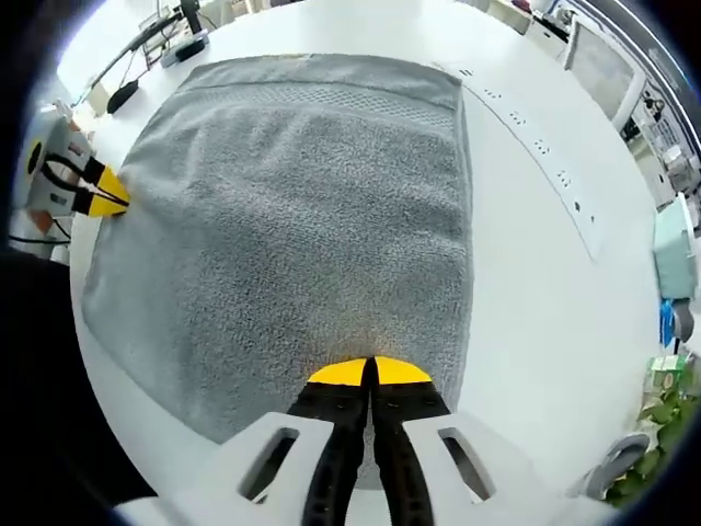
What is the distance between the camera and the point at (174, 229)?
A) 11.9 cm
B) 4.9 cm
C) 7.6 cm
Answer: A)
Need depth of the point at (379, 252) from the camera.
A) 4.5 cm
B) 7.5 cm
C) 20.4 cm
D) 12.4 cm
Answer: D)
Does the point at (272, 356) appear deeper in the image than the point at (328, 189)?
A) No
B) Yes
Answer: A)
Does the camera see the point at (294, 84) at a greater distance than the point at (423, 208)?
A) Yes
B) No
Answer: A)
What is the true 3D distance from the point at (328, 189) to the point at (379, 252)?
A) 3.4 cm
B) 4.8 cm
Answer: B)
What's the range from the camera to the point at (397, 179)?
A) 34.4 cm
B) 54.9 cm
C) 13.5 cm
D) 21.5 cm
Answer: C)
